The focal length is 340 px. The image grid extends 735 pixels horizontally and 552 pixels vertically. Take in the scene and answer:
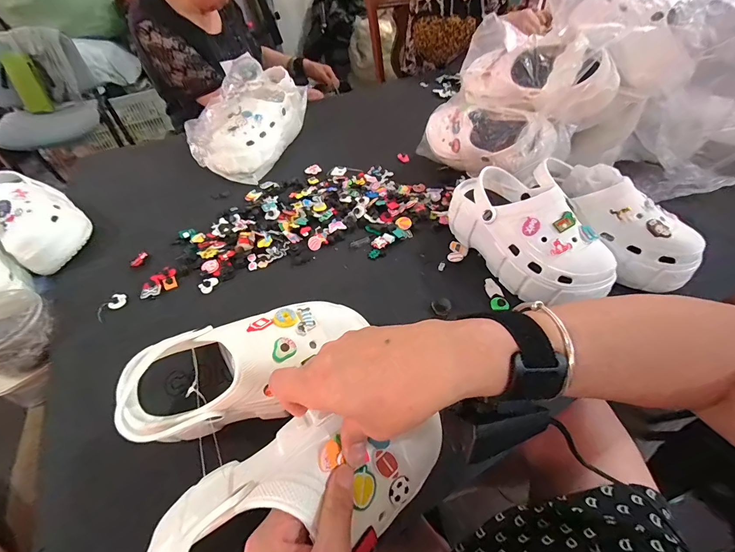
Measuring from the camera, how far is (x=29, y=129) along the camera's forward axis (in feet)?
5.657

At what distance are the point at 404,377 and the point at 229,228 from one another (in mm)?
497

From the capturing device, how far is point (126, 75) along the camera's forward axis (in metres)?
2.043

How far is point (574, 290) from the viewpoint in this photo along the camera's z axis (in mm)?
422

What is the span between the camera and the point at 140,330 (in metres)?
0.466

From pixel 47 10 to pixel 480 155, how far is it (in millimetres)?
2670

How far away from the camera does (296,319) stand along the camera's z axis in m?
0.345

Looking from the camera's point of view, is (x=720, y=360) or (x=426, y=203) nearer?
(x=720, y=360)

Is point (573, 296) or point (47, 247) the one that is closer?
point (573, 296)

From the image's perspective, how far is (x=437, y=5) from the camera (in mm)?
1076

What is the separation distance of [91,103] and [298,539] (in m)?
2.449

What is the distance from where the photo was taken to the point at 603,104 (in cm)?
52.0

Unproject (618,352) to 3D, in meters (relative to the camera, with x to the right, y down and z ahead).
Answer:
(0.153, 0.047, 0.207)

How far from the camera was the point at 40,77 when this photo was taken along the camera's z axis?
167.9 centimetres

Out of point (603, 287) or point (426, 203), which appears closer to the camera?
point (603, 287)

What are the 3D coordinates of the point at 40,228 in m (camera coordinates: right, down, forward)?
(-0.514, -0.074, 0.527)

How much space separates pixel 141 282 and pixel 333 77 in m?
1.008

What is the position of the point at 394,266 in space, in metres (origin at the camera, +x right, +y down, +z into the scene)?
(0.043, -0.015, 0.538)

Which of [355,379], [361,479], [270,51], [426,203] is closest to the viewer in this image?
[355,379]

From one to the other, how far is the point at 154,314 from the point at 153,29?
74.4 cm

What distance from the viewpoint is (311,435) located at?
260 mm

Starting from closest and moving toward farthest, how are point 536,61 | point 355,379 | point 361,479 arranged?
point 355,379 → point 361,479 → point 536,61

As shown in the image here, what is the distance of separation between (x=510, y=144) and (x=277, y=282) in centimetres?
42.7
